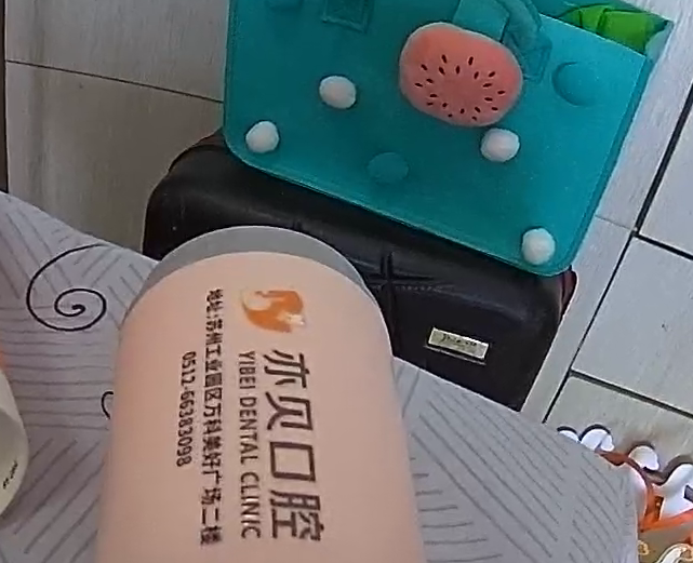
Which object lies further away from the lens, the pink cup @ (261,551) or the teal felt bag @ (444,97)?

the teal felt bag

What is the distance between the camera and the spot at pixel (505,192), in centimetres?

about 58.7 cm

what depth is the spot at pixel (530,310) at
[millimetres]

about 614 mm

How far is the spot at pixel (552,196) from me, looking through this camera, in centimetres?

about 57.8 cm

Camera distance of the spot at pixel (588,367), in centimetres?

about 88.1 cm

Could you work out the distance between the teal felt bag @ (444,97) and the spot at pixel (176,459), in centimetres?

about 44.5 cm

